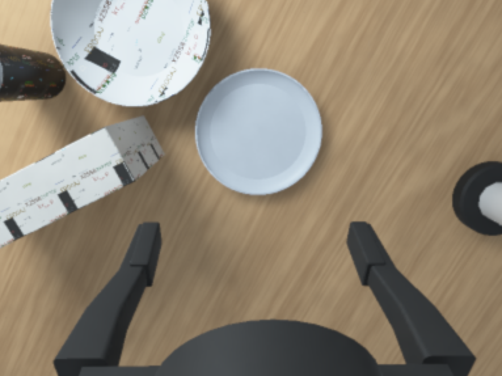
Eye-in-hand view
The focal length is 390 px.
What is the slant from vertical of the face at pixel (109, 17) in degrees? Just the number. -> 90
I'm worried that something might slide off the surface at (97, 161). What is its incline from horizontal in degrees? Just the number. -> 0
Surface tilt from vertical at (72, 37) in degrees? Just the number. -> 43
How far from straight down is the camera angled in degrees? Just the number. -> 14
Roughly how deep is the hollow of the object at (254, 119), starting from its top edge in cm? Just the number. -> 1.0
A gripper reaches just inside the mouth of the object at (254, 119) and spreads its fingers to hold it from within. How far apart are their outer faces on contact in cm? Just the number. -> 14.4
